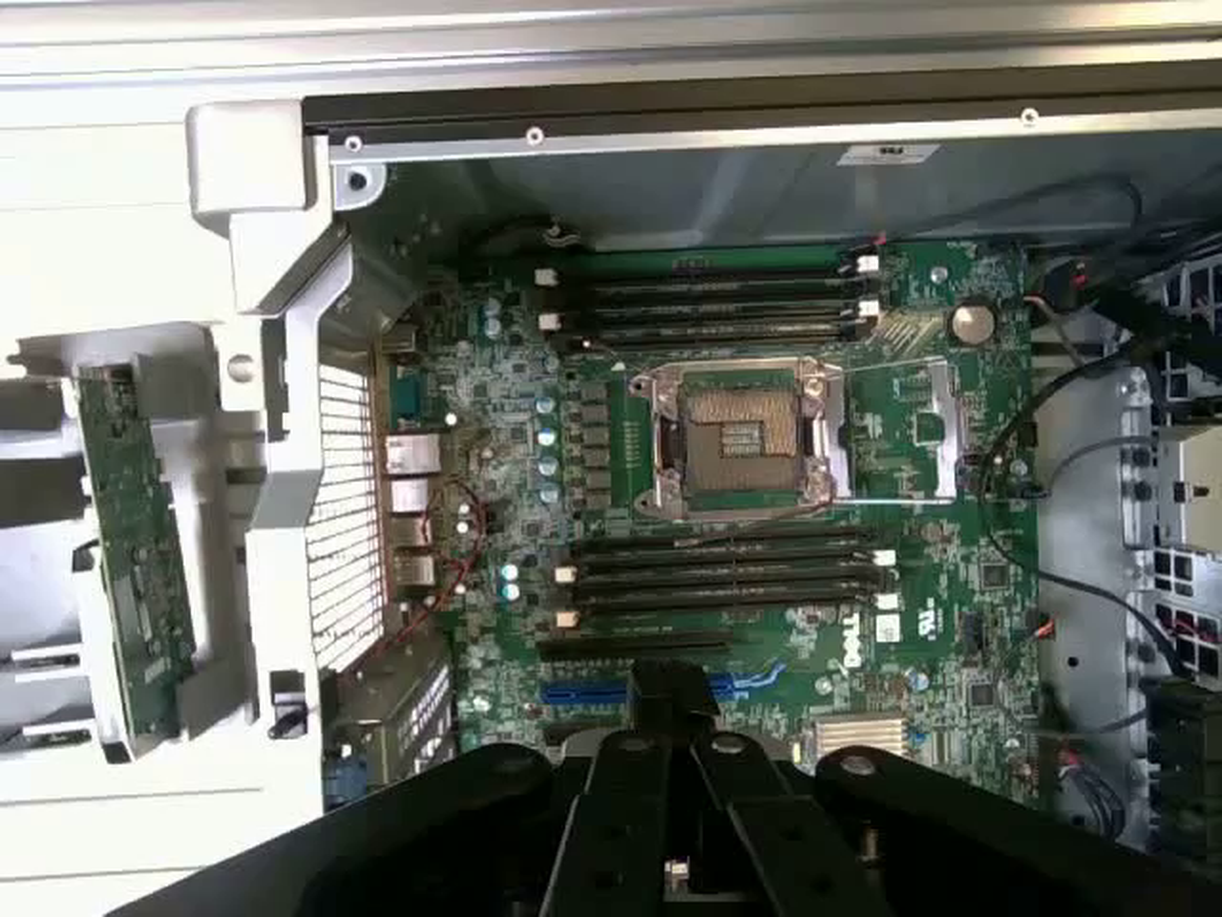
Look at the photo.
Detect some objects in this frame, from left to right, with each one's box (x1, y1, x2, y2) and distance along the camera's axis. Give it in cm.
- green circuit board: [76, 365, 195, 745], 32.2 cm
- green circuit board: [384, 243, 1039, 802], 35.8 cm
- black cable: [458, 214, 580, 256], 32.1 cm
- black cable: [886, 172, 1144, 243], 27.8 cm
- black cable: [976, 338, 1191, 678], 34.3 cm
- black cable: [1062, 762, 1128, 841], 35.7 cm
- black cable: [1083, 218, 1222, 300], 34.6 cm
- black cable: [1090, 162, 1222, 290], 34.8 cm

